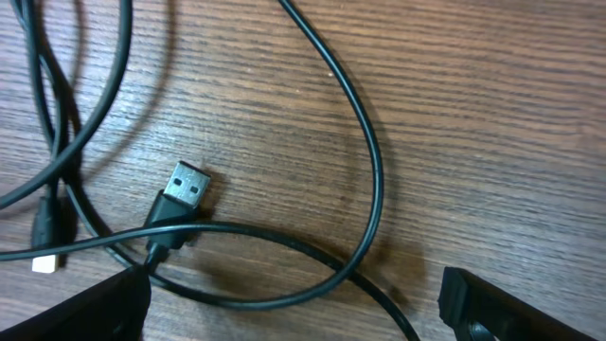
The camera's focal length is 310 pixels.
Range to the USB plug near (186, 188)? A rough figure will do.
about 10 centimeters
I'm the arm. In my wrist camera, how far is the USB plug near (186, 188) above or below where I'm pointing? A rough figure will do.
up 2 centimeters
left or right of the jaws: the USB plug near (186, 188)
left
